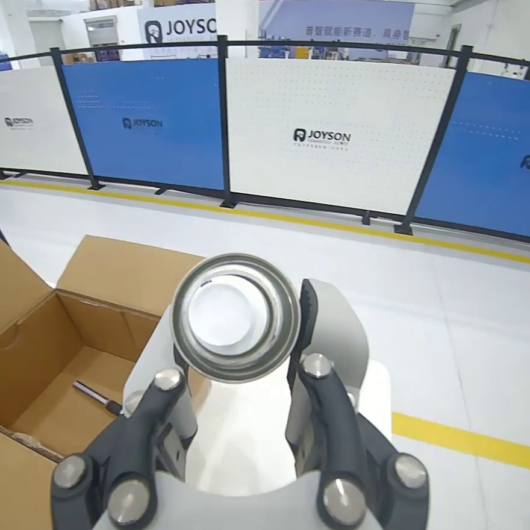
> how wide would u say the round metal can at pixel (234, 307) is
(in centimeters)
4.2 cm.
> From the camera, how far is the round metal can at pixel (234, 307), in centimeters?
8.9 cm.
